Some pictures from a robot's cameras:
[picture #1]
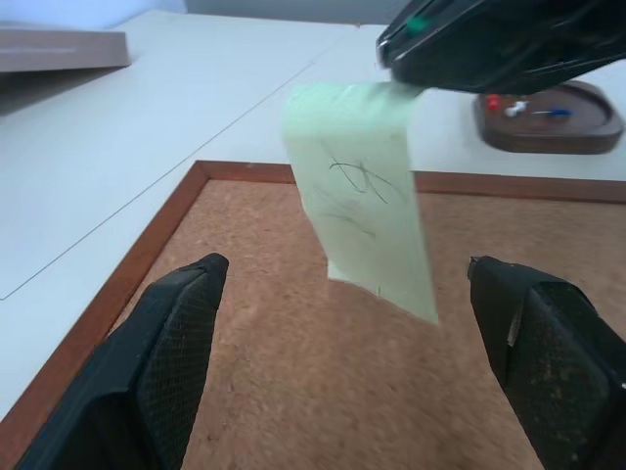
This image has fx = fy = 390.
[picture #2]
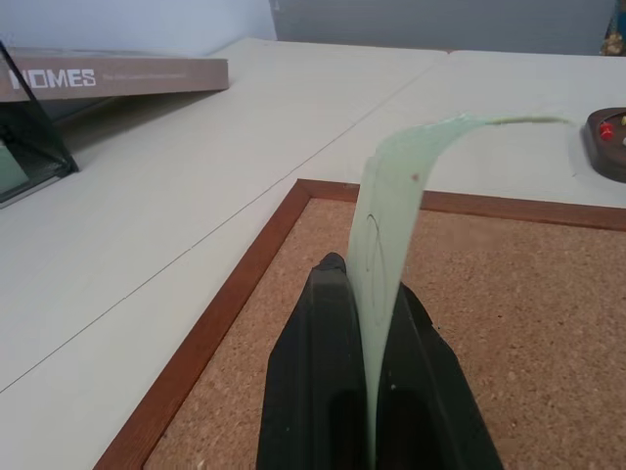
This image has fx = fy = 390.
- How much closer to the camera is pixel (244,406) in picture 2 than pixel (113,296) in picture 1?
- 3.0 cm
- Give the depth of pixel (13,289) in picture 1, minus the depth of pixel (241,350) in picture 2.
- 3.9 cm
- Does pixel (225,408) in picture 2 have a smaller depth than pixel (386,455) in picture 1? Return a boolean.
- false
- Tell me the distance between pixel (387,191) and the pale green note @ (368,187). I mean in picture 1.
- 0.7 cm
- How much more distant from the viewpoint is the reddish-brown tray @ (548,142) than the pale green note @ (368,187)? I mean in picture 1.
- 14.6 cm
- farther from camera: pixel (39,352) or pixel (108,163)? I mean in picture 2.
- pixel (108,163)
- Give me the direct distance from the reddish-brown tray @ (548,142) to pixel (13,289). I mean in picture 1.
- 34.8 cm
